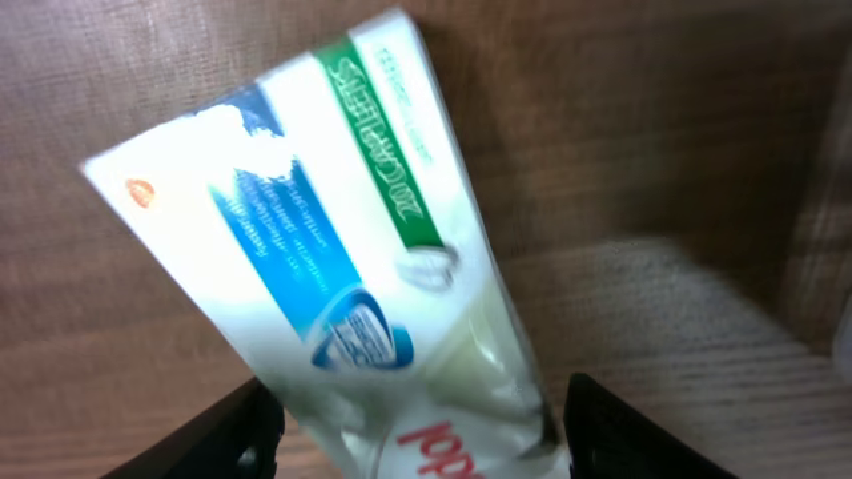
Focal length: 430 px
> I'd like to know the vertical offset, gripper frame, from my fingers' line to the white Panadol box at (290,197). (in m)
Just 0.049 m up.
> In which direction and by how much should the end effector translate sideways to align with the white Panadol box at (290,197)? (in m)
0.020 m left or so.
